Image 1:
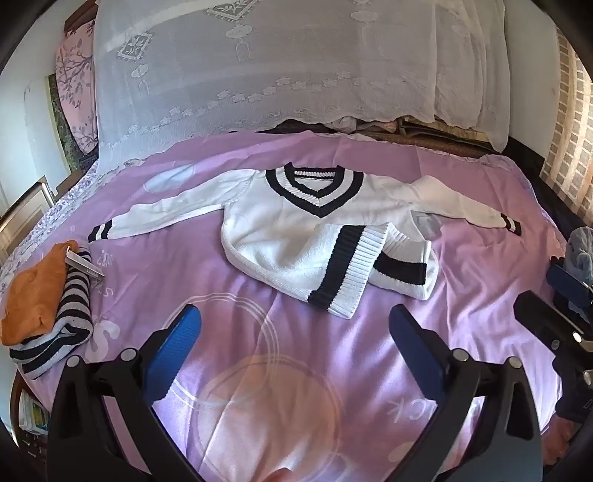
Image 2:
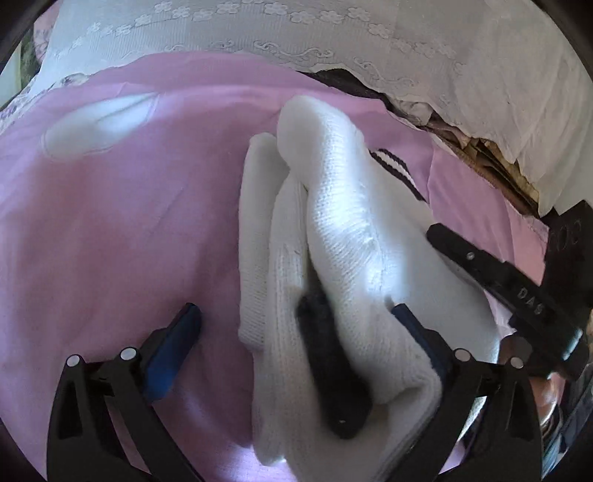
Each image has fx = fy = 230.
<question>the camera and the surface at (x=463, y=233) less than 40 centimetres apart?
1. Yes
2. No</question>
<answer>1. Yes</answer>
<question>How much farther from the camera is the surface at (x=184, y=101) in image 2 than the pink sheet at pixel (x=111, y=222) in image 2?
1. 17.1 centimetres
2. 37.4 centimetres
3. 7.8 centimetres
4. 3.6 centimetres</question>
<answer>3. 7.8 centimetres</answer>
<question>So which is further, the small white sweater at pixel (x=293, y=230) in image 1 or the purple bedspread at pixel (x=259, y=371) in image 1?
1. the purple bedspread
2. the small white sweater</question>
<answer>2. the small white sweater</answer>
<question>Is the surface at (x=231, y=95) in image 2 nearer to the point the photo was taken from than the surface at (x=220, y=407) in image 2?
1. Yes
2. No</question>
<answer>2. No</answer>
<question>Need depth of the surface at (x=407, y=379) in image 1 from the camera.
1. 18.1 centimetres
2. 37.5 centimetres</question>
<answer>1. 18.1 centimetres</answer>
